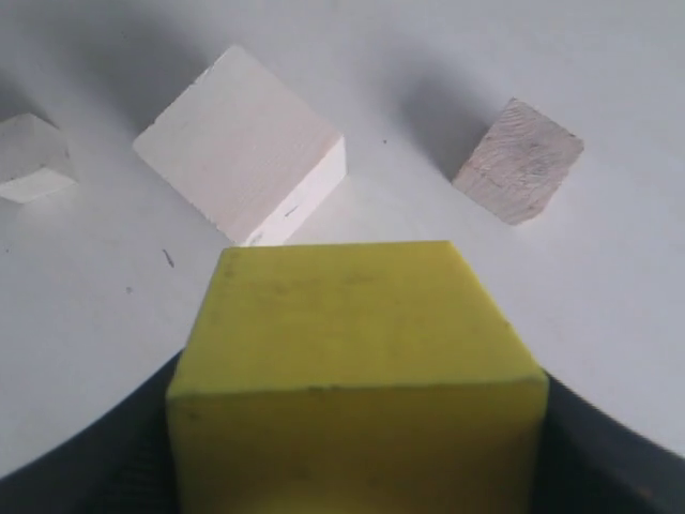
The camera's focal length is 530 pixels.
How far from the camera would you say pixel 370,118 is?
Answer: 361 millimeters
Report the depth value at pixel 171,410.
Answer: 78 millimeters
Which is farther away in this picture, pixel 25,99 or pixel 375,380?
Answer: Pixel 25,99
Pixel 671,76 vs pixel 495,431: is the first one nearer the camera? Answer yes or no.
Answer: No
Could you work out the distance between pixel 25,99 and pixel 375,380?
Answer: 387 millimeters
How far into the scene is pixel 537,65, counting from the camera?
Answer: 365 millimeters
